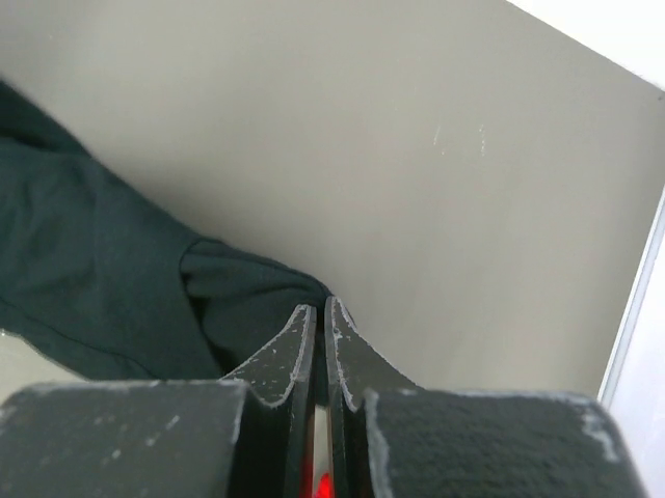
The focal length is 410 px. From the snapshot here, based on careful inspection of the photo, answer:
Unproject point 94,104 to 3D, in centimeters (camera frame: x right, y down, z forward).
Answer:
(-20.7, -12.9, 35.0)

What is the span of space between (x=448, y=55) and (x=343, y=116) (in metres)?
0.132

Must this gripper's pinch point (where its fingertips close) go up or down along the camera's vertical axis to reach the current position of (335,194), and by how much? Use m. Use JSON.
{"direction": "up", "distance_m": 0.074}

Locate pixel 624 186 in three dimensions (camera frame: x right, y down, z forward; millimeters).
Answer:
(312, -71, 429)

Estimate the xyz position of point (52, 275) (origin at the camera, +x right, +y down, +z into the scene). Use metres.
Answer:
(-0.197, 0.016, 0.283)

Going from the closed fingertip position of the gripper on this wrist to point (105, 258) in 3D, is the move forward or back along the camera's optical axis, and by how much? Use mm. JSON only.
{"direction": "forward", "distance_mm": 125}

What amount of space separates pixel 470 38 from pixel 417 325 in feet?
0.979

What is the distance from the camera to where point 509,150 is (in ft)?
1.347

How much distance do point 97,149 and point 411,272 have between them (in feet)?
0.977

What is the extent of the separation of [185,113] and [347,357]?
1.106ft

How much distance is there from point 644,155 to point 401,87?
0.919 ft

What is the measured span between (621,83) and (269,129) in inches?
15.32

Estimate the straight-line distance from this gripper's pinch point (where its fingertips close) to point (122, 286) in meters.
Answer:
0.188

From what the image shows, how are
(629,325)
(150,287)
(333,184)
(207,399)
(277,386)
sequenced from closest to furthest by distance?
(207,399)
(277,386)
(150,287)
(333,184)
(629,325)

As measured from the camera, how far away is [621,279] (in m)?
0.416

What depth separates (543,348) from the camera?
1.290ft

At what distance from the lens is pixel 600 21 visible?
0.413 meters

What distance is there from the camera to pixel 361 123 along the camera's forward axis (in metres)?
0.388

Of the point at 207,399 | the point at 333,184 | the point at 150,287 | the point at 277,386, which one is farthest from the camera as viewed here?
the point at 333,184

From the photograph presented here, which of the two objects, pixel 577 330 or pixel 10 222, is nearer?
pixel 10 222

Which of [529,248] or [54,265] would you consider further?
[529,248]

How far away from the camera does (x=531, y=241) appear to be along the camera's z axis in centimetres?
40.3

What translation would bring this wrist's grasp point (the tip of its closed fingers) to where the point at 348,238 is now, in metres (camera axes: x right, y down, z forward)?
(0.018, -0.033, 0.224)

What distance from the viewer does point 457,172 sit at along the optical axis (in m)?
0.398

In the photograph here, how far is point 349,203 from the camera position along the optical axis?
1.237 ft

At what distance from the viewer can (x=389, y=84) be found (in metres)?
0.397

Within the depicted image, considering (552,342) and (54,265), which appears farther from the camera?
(552,342)
